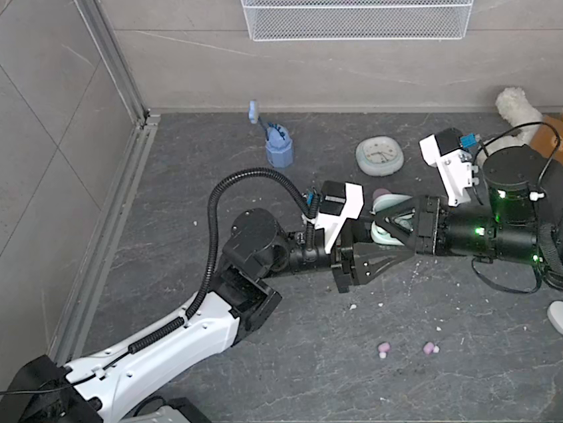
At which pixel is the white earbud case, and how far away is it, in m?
(560, 319), 0.864 m
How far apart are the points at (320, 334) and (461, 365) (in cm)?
25.3
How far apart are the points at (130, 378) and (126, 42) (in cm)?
86.5
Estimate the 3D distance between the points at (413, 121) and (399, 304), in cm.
47.4
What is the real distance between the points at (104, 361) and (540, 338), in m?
0.720
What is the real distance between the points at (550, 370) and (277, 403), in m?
0.472
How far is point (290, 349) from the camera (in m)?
0.860
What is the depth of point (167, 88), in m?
1.219
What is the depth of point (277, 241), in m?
0.567
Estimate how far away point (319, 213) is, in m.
0.565
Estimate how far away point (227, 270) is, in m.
0.626
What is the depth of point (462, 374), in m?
0.833
